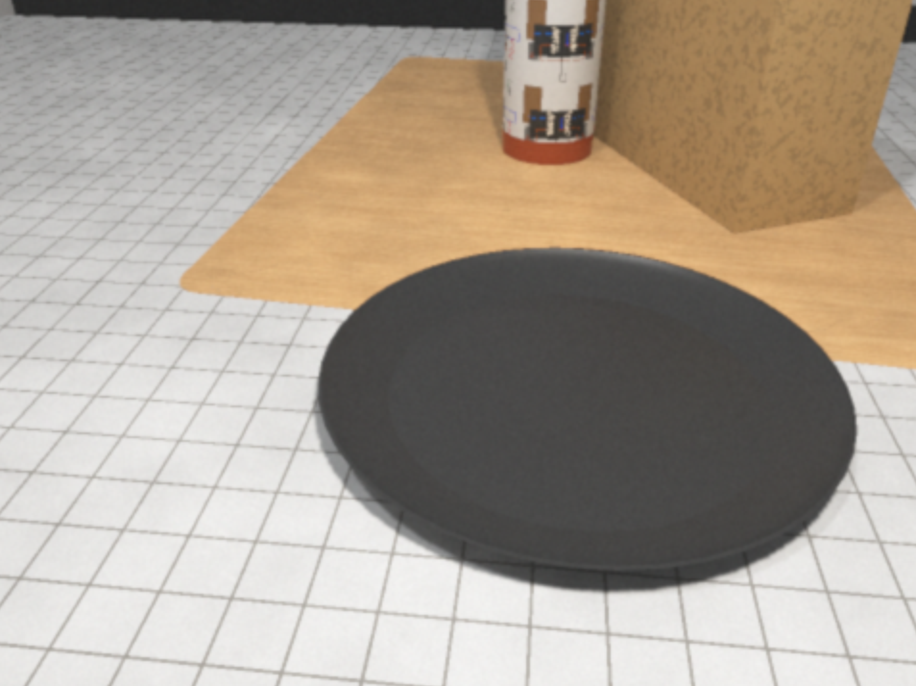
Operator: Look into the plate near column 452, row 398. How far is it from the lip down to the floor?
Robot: about 1 cm
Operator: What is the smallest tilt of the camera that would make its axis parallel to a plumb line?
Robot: about 56°
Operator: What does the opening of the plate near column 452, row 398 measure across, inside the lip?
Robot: about 19 cm
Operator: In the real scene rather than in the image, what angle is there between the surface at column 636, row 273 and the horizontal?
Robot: about 27°
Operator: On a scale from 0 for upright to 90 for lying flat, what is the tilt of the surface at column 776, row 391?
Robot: about 69°
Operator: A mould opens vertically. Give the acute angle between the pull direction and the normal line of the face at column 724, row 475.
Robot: about 0°
